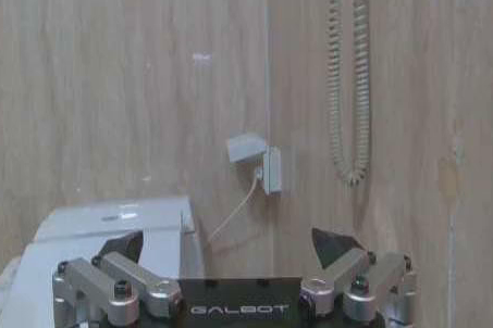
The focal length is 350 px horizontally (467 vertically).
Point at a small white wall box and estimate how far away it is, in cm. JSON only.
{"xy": [247, 147], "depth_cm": 101.5}
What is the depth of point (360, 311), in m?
0.135
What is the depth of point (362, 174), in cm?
49.0
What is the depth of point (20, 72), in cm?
109.7
